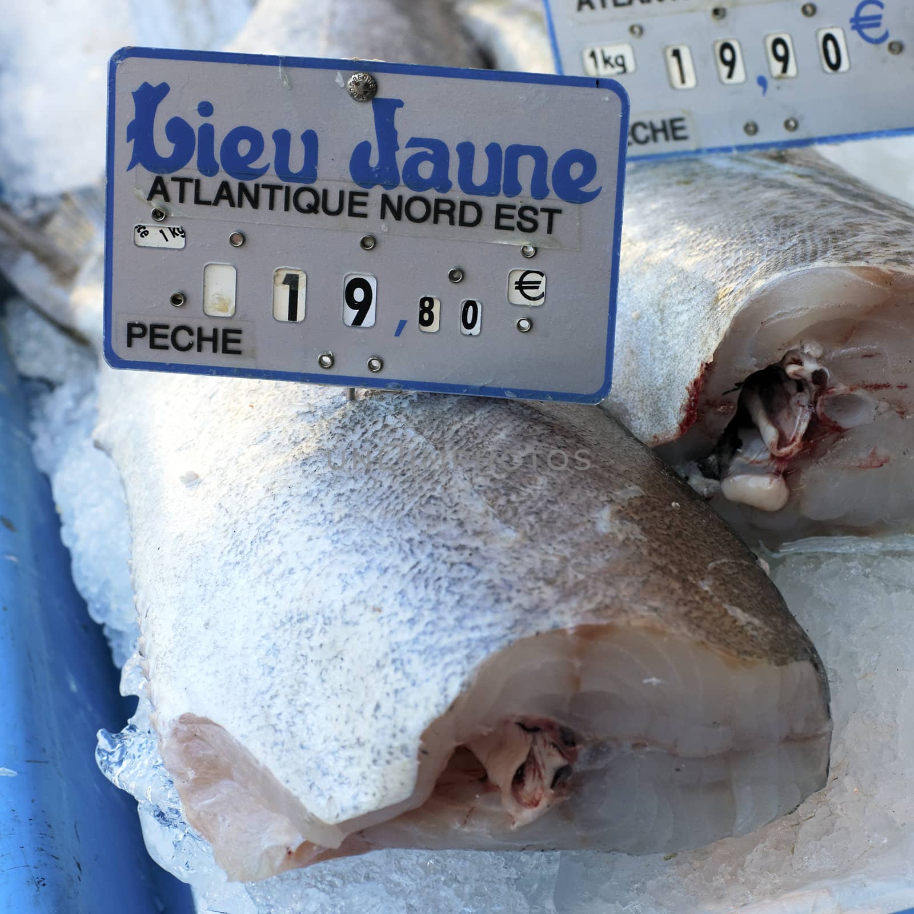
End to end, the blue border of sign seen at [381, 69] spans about 5.9 in.
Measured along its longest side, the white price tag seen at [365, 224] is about 5.9 in.
